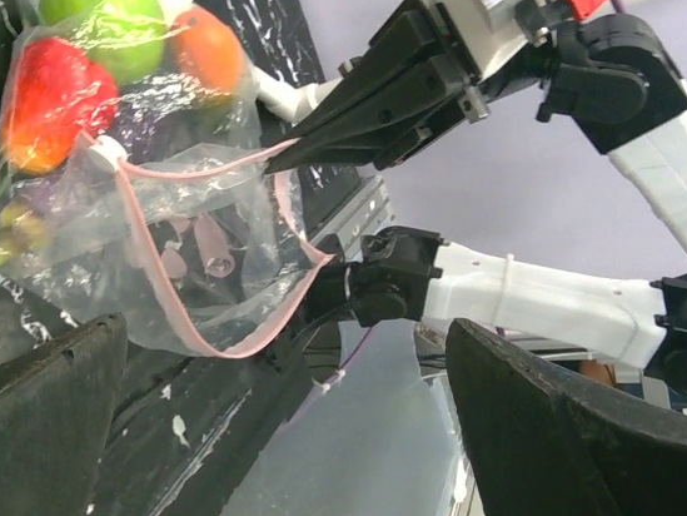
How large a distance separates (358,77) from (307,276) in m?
0.132

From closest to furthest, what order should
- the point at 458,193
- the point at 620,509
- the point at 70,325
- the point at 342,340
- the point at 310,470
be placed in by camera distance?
the point at 620,509, the point at 70,325, the point at 310,470, the point at 342,340, the point at 458,193

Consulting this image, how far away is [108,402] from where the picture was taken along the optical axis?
0.131 metres

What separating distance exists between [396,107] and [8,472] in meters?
0.272

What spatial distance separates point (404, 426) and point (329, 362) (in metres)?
0.239

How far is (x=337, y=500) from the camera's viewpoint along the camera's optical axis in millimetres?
601

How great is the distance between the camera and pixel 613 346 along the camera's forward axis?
1.578ft

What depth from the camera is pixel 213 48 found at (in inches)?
14.52

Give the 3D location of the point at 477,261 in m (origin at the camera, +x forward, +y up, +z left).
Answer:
(0.517, -0.003, -0.123)

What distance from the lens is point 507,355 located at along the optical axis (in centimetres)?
11.4

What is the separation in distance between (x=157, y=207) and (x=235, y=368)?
236 millimetres

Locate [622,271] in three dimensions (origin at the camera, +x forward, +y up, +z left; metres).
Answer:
(0.762, -0.018, -0.373)

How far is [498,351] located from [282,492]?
456 millimetres

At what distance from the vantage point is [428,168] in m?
0.797

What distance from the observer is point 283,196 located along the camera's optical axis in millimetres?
359

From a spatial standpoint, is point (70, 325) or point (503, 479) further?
point (70, 325)

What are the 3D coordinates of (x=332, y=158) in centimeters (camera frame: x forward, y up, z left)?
(35.4, 6.5, 0.8)

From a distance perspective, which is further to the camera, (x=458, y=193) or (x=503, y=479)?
(x=458, y=193)

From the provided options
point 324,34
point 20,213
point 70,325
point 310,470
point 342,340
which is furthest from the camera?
point 324,34

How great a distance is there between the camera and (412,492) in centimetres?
79.2

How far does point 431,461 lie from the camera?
871 millimetres

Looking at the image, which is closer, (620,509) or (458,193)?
(620,509)

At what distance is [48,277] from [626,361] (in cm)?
45.4
